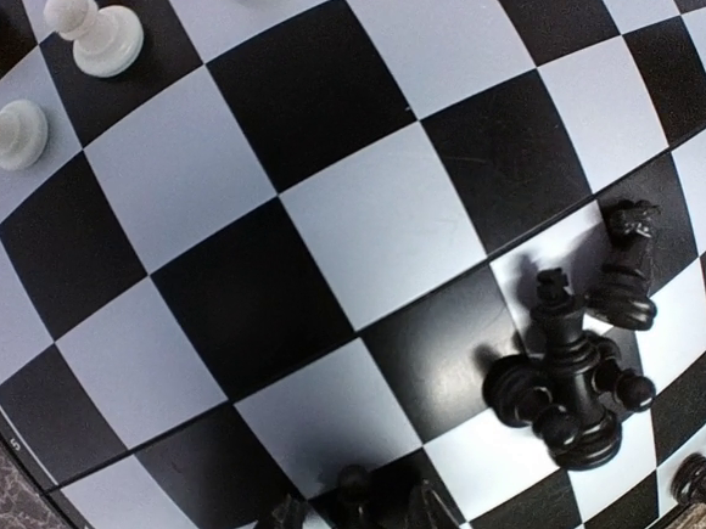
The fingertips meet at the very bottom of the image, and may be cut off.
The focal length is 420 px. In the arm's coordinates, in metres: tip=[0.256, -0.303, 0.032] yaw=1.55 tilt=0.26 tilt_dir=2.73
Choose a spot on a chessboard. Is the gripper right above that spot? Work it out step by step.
Chessboard: pixel (252, 282)
Spot straight below the gripper: (356, 511)
Gap right in the image ≈ -0.019 m
Gap up in the image ≈ 0.057 m
Image right, in the arm's axes = (cos(yaw), sin(yaw)) = (cos(1.55), sin(1.55)) = (0.021, 1.000)
Image up, in the arm's axes = (-sin(yaw), cos(yaw)) = (-1.000, 0.021)
Move = gap right * image right + gap up * image up = -0.019 * (0.021, 1.000) + 0.057 * (-1.000, 0.021) = (-0.057, -0.018) m
Goal = tip + move = (0.256, -0.303) + (-0.057, -0.018) = (0.199, -0.321) m
Length of the move = sqrt((-0.057)^2 + (-0.018)^2) = 0.060 m
Lined up (within 0.02 m)? 0.060 >= 0.02, so no
